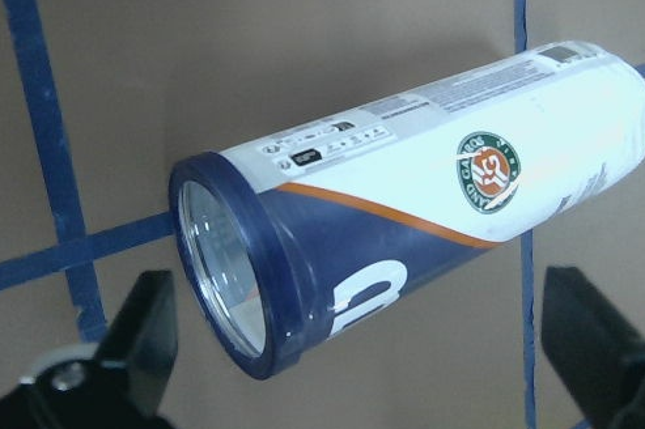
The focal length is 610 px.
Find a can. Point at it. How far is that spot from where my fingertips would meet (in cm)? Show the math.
Where the fingertips would meet: pixel (357, 279), depth ≈ 15.9 cm
Can: pixel (310, 224), depth ≈ 18.4 cm
Ahead = object depth - fingertip depth = 18.4 - 15.9 = 2.5 cm
Right of the fingertips ≈ -1.2 cm
Down from the fingertips ≈ -1.1 cm
Distance = √(ahead² + right² + down²) = √(2.5² + (-1.2)² + (-1.1)²) = 3.0 cm
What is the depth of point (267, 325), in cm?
18.2
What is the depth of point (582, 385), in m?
0.122
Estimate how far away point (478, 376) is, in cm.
35.4
